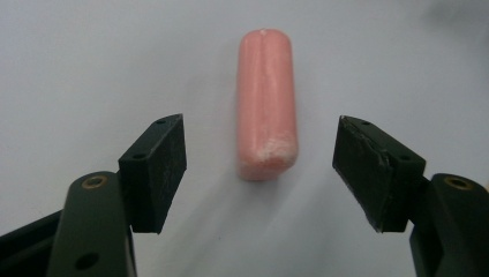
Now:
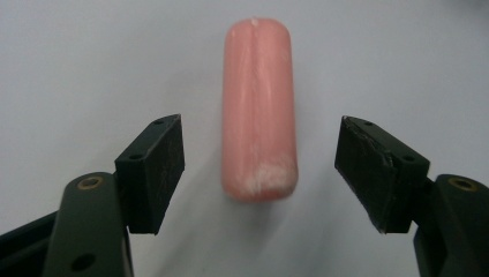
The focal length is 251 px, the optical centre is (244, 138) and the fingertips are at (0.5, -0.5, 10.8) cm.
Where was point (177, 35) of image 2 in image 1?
[195, 44]
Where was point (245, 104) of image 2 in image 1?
[256, 94]
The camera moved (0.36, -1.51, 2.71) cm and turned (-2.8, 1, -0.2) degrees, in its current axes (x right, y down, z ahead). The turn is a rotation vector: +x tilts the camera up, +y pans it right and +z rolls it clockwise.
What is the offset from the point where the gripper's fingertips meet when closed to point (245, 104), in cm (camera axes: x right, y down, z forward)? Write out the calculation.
In image 1: (256, 94)
Lens distortion: small
Without the rotation = (256, 94) rotated by (2.8, -1, 0.2) degrees = (252, 81)
Disparity in y = 81 - 104 = -23 px
Pixels from centre = 81 - 138 = -57 px
Depth = (focal length × move down - pixels from centre × move ahead) / disparity = (251 × (-1.51) - (-57) × 2.71) / (-23) = (-379.01 - (-154.47)) / (-23) = -224.54 / (-23) = 9.8 cm
Right of the camera = (x - centre x) × depth / focal length = (245 - 244) × 9.8 / 251 = 0.0 cm
Down from the camera = (y - centre y) × depth / focal length = (104 - 138) × 9.8 / 251 = -1.3 cm
Offset = (right, down, depth) - fingertips = (0.0, -1.3, 9.8) - (0.5, -0.5, 10.8) = (-0.5, -0.8, -1.0) cm
Between the fingers? maybe
